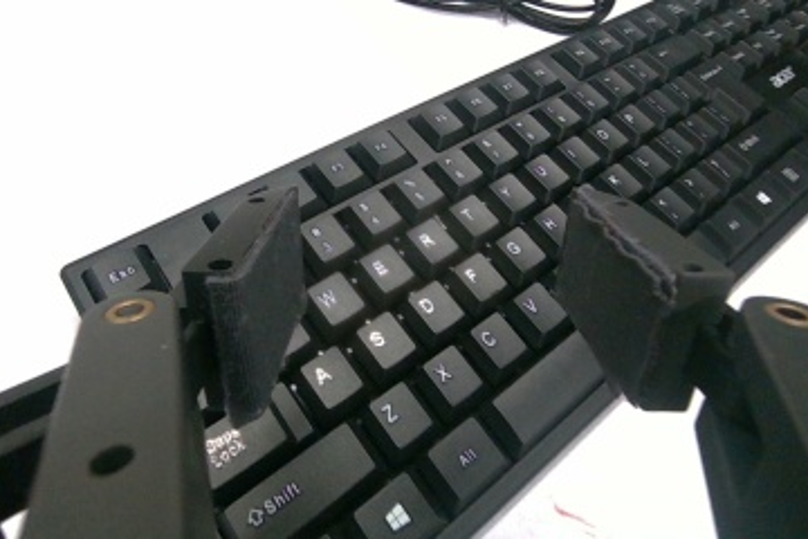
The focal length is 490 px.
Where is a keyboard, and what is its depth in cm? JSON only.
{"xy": [692, 108], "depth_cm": 21.8}
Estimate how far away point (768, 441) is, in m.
0.058
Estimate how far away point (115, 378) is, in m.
0.062
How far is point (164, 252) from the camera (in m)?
0.148
